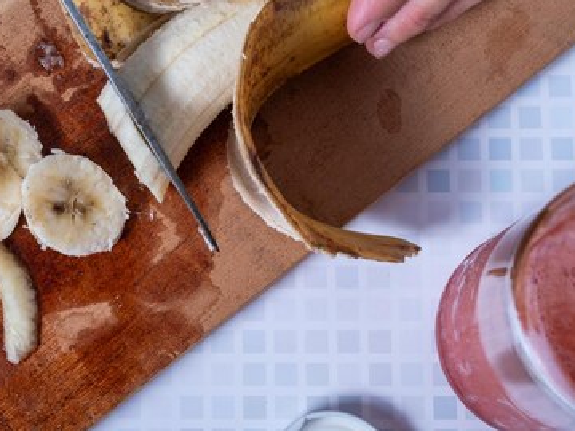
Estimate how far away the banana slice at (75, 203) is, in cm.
50.6
